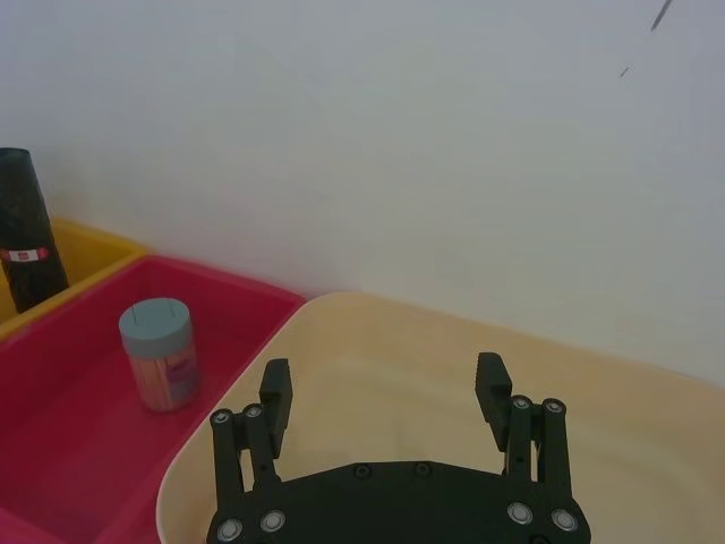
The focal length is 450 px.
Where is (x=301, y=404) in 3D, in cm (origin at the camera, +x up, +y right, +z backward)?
(-11.1, -5.3, -37.2)

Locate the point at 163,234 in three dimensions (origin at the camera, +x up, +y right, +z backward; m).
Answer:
(0.038, -0.200, -0.443)

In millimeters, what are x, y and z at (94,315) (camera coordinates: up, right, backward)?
(-37, -227, -372)

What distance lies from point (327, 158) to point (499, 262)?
15.5cm

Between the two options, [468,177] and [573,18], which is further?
[468,177]

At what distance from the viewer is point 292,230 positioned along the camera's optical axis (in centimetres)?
39.5

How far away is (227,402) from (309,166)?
19.0 cm

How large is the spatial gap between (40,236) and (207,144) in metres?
0.173

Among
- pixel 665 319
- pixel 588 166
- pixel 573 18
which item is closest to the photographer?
pixel 573 18

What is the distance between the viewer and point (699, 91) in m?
0.242

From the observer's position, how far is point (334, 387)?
391mm

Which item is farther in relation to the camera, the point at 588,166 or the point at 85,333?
the point at 85,333

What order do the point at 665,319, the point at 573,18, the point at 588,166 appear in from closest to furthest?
the point at 573,18, the point at 588,166, the point at 665,319

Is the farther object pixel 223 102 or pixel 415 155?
pixel 223 102

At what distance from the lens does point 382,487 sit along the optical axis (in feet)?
0.342

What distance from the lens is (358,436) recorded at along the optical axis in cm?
35.3

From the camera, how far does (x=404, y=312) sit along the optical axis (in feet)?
1.258

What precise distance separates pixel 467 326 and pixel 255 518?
0.292 meters

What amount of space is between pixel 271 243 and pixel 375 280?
103 millimetres

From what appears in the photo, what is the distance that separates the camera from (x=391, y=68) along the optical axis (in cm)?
29.7

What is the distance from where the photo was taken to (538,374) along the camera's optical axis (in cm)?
36.3

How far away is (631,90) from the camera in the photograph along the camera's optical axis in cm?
25.1

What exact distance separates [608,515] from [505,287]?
17.5cm
